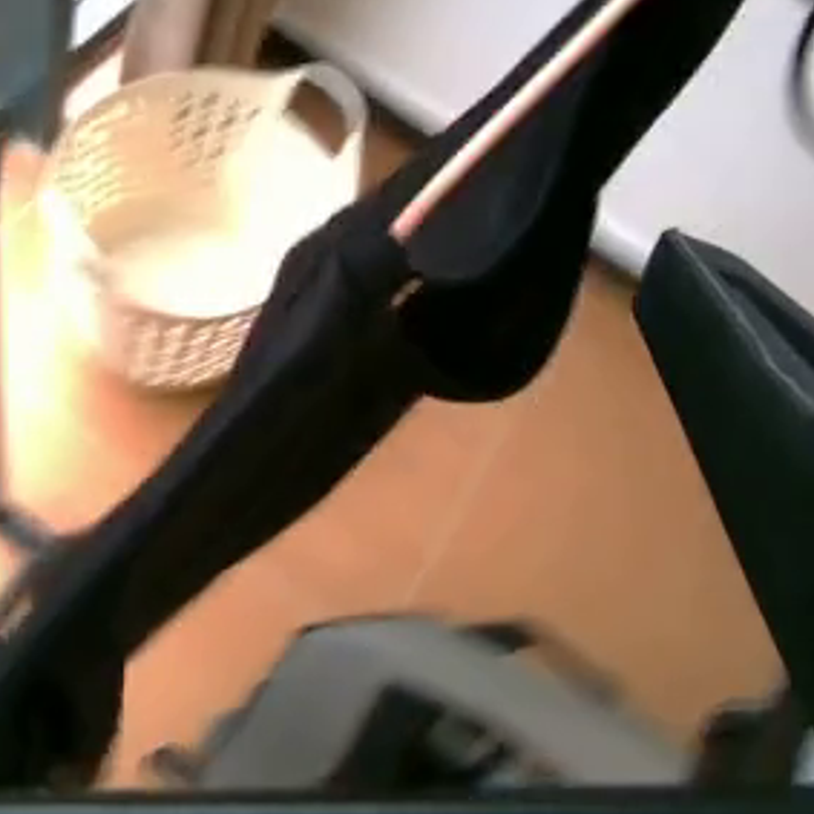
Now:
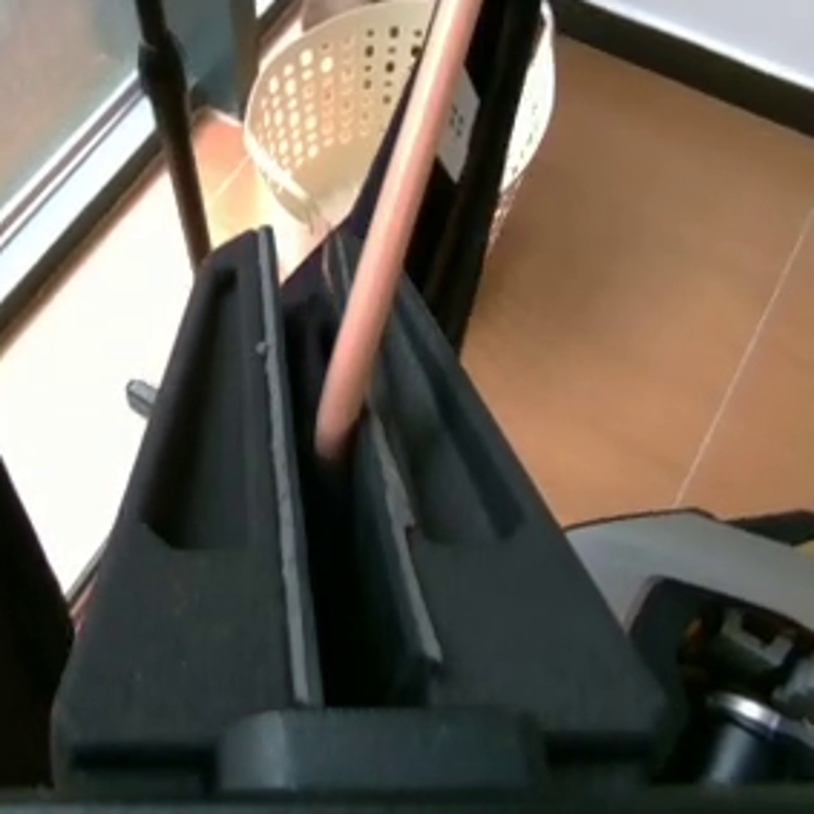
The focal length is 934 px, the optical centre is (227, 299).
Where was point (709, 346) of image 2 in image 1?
[454, 445]
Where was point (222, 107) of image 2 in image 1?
[26, 133]
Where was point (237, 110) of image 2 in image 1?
[41, 144]
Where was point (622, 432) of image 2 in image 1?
[368, 521]
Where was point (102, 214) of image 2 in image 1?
out of view
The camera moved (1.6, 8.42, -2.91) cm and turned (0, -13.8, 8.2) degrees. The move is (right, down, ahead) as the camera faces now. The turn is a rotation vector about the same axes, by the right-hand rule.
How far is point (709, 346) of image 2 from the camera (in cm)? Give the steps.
Match in image 1: (454, 445)
Lens distortion: small
Corrected for the turn = (454, 445) rotated by (0, 13.8, -8.2) degrees = (733, 405)
Shift in y = 405 - 346 = 59 px
Pixels from centre = 405 - 299 = 106 px
Depth = (focal length * move down - pixels from centre * move ahead) / shift = (934 * 8.42 - 106 * (-2.91)) / 59 = (7864.28 - (-308.46)) / 59 = 8172.74 / 59 = 138.5 cm
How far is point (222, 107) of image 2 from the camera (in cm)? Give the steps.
Match in image 1: (26, 133)
Lens distortion: small
Corrected for the turn = (26, 133) rotated by (0, 13.8, -8.2) degrees = (232, 151)
Shift in y = 151 - 107 = 44 px
Pixels from centre = 151 - 299 = -148 px
Depth = (focal length * move down - pixels from centre * move ahead) / shift = (934 * 8.42 - (-148) * (-2.91)) / 44 = (7864.28 - 430.68) / 44 = 7433.6 / 44 = 168.9 cm
